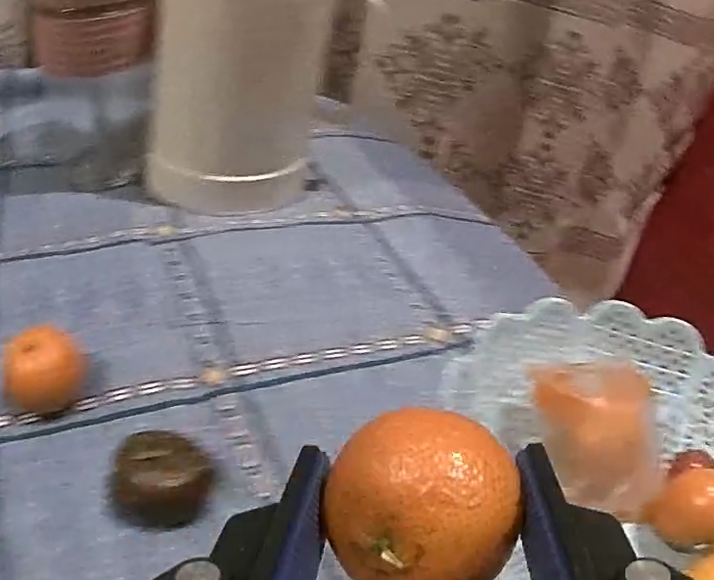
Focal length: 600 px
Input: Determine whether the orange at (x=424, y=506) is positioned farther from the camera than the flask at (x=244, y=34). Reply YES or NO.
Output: NO
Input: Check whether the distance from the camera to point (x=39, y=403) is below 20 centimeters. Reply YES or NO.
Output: NO
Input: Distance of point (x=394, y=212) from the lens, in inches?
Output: 17.3 inches
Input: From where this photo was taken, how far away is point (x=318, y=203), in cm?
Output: 43.4 centimeters
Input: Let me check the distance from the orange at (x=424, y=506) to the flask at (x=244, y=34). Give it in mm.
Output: 322 millimeters
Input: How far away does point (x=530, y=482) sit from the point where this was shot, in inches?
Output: 4.0 inches
